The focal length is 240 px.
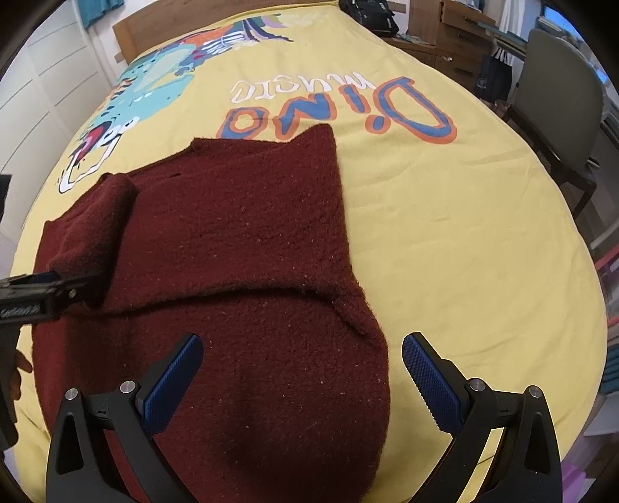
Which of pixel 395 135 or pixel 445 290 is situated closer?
pixel 445 290

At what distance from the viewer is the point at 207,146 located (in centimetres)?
25.4

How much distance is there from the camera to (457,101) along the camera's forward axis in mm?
320

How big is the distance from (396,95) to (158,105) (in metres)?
0.54

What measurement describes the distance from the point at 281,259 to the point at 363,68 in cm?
51.2

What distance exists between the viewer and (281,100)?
318mm

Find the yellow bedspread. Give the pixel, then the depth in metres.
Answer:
[445,231], 0.198 metres

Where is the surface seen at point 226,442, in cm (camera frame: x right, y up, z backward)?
(-5.8, -13.3, -13.6)

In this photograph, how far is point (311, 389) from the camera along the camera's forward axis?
0.15 metres

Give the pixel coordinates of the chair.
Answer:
(561, 115)

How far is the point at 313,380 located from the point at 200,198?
7.87 inches

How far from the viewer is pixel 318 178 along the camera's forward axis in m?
0.20

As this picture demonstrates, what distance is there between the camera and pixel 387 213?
0.21 meters

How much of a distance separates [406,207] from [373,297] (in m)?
0.10

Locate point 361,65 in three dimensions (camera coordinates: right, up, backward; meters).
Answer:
(0.132, 0.467, -0.405)

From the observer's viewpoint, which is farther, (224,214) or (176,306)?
(224,214)

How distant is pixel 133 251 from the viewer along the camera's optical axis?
0.685 feet

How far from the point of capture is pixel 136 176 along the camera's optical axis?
263 mm
